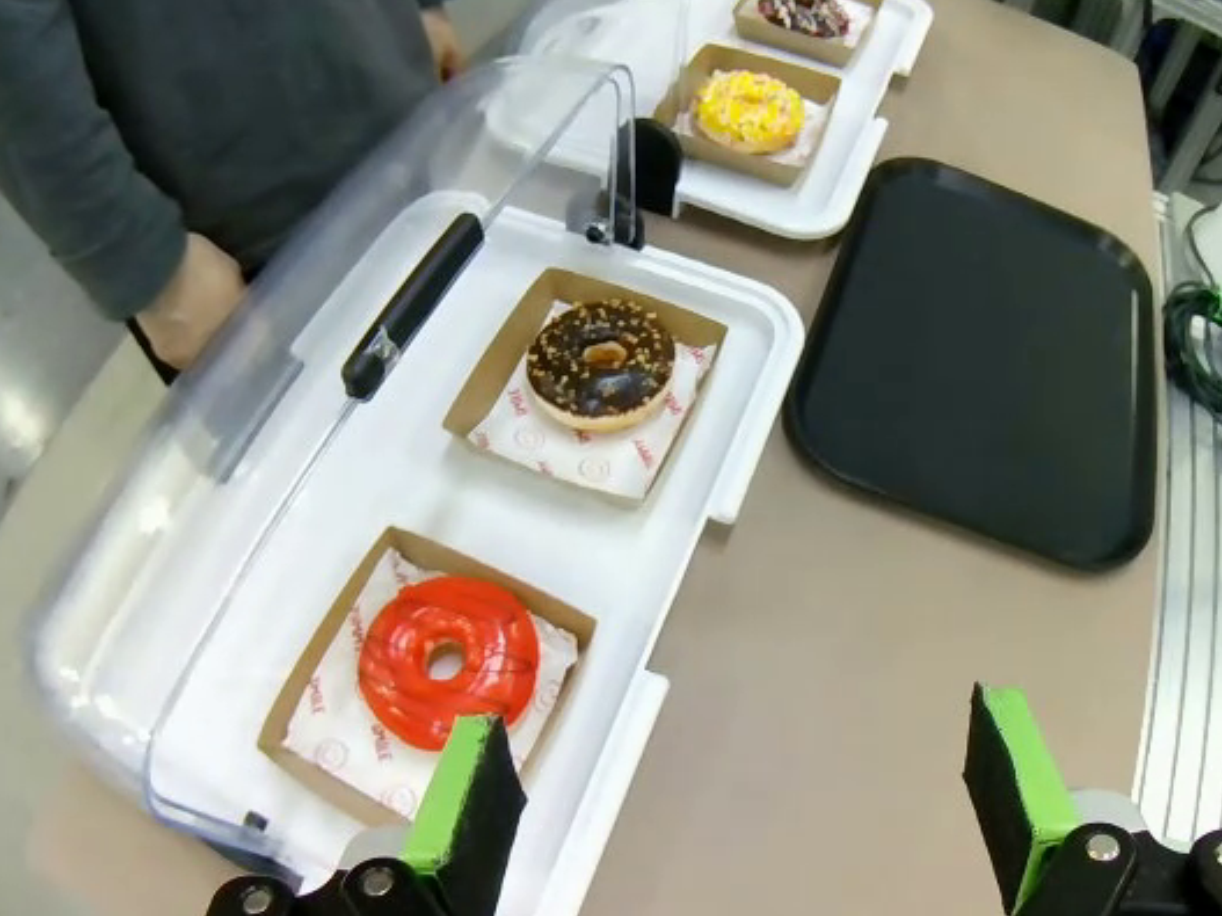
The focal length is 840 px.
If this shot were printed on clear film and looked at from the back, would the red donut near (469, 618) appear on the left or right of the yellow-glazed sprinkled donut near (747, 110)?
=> Right.
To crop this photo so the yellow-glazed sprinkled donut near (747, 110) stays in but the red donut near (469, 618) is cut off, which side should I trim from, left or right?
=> Left.
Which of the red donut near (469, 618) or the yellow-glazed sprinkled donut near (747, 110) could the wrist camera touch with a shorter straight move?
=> The red donut.
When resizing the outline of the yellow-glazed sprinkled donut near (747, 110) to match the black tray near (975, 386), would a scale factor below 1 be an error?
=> Yes.
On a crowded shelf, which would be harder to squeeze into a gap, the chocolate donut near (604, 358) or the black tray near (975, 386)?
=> The black tray.
